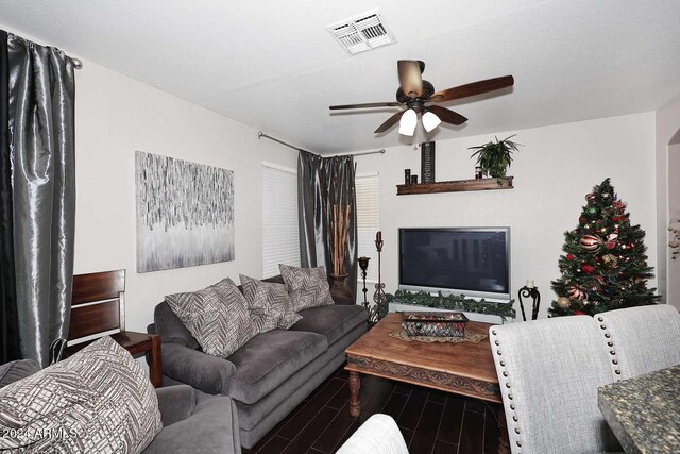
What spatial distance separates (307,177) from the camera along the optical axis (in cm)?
457

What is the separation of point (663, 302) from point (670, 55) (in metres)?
2.33

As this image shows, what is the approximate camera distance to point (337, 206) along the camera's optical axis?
188 inches

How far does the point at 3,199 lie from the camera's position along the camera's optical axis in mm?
1729

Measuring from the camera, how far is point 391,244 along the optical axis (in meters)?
4.65

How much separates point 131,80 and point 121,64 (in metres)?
0.23

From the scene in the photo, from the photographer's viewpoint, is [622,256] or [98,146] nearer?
[98,146]

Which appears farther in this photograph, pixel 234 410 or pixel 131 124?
pixel 131 124

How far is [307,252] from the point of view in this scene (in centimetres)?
446

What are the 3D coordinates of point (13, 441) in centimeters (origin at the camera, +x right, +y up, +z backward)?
(-86, -57, -83)

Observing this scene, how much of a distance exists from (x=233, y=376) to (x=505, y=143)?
3930 millimetres

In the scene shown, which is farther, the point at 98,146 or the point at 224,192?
the point at 224,192

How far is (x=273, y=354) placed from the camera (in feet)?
7.39

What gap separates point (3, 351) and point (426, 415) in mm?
2665

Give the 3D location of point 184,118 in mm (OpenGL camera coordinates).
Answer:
(-1433, 998, -2893)

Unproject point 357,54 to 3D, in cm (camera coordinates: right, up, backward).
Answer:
(12, 117, -214)

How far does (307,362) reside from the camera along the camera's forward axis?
2.46 meters

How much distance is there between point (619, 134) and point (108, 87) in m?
4.89

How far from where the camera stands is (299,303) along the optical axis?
334 cm

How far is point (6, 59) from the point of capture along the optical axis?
1.74 m

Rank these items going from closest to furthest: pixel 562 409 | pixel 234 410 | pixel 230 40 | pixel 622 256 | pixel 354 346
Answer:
pixel 562 409, pixel 234 410, pixel 230 40, pixel 354 346, pixel 622 256

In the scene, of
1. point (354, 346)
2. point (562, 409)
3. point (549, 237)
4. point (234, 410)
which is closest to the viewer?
point (562, 409)

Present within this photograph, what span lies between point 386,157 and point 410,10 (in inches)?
117
